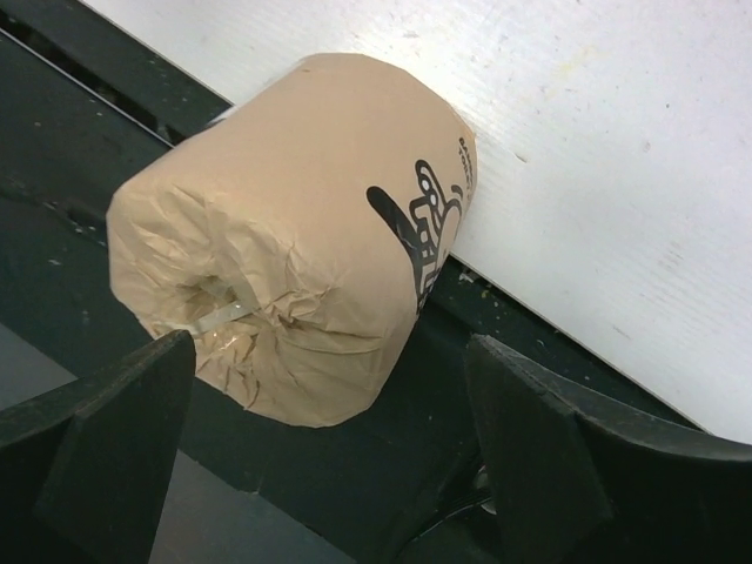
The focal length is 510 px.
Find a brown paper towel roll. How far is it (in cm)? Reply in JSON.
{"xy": [289, 220], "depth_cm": 12.9}
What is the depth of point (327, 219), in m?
0.135
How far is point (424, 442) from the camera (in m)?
0.259
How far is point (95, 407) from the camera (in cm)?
8.9
